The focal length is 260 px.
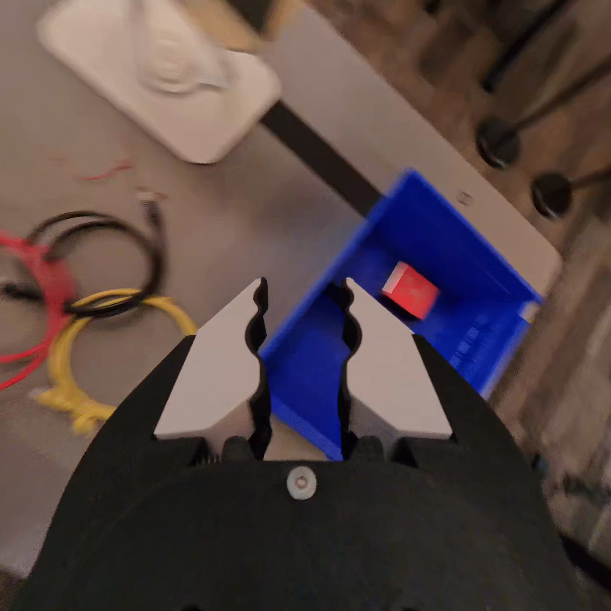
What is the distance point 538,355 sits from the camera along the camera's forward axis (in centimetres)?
127.8

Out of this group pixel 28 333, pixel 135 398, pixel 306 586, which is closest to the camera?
pixel 306 586

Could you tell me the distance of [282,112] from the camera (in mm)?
347

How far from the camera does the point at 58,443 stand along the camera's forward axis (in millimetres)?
281

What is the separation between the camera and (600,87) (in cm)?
143.9

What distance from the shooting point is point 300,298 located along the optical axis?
343 mm

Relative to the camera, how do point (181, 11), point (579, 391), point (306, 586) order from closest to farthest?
point (306, 586) < point (181, 11) < point (579, 391)

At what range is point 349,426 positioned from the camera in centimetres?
7.7

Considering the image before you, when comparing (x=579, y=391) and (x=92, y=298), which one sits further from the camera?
(x=579, y=391)

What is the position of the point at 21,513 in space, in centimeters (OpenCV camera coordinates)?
(-30.1, 22.1, 27.2)

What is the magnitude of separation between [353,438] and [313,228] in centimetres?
27.6

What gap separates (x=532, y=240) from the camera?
42.5 centimetres

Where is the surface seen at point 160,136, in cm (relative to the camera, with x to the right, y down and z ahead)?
(-17.6, -20.4, 31.1)

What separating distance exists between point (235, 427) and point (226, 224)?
1.001 ft

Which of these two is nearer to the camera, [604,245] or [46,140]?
[46,140]

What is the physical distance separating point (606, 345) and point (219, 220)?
2.04 m

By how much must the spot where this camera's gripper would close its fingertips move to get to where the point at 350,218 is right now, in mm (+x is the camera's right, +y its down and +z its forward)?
(63, -108, 209)

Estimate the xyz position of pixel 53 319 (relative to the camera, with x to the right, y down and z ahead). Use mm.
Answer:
(-242, 13, 247)

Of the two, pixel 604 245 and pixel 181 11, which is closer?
pixel 181 11

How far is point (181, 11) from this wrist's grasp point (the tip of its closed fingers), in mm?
417

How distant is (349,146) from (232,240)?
21.6 centimetres

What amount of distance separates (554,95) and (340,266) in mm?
1961

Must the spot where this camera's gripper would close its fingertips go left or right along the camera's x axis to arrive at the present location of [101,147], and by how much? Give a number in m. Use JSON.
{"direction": "left", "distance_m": 0.240}

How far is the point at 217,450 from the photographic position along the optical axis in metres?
0.07

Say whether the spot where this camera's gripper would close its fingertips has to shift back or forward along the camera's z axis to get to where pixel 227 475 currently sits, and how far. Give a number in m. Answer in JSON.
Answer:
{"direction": "back", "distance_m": 0.102}

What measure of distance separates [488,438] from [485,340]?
1.006ft

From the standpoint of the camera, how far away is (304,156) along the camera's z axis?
35.1 centimetres
